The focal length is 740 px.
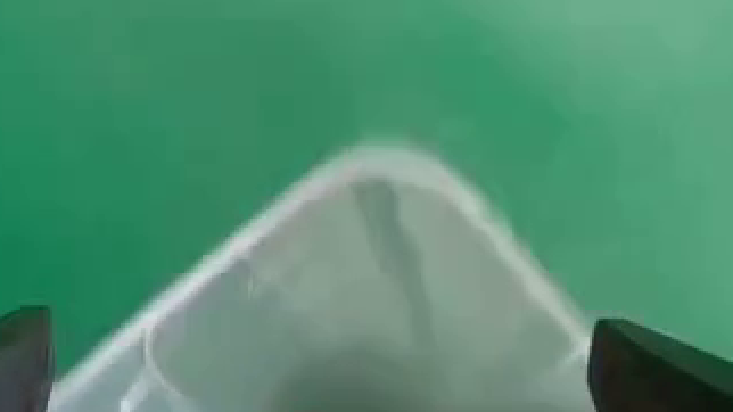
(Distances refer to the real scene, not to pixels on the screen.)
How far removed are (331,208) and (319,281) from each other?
0.024 m

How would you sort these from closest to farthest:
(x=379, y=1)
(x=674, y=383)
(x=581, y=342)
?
(x=674, y=383) → (x=379, y=1) → (x=581, y=342)

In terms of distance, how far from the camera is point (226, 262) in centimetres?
23.5

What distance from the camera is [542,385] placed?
0.241 meters

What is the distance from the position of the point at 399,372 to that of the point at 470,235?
51 millimetres

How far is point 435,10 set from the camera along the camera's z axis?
0.212 meters

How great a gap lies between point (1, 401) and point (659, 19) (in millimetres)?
189

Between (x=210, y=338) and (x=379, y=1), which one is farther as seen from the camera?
(x=210, y=338)

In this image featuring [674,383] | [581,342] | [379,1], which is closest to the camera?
[674,383]

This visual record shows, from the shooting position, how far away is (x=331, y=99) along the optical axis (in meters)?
0.221

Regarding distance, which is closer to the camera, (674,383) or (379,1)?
(674,383)

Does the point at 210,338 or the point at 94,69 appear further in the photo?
the point at 210,338

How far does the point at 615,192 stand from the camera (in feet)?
0.735

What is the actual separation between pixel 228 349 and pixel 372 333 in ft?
0.159

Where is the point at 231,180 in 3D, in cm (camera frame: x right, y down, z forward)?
(-4.3, -0.8, 23.0)

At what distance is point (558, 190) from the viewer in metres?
0.225

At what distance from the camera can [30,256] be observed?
0.797 feet

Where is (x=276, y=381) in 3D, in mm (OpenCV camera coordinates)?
(-31, 59, 247)

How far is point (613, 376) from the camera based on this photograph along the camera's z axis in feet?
0.350

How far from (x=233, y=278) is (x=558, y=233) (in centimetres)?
10.1

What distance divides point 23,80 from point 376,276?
129mm

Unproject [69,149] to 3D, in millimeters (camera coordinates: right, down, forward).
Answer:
(-97, -19, 231)

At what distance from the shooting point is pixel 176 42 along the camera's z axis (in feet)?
0.719
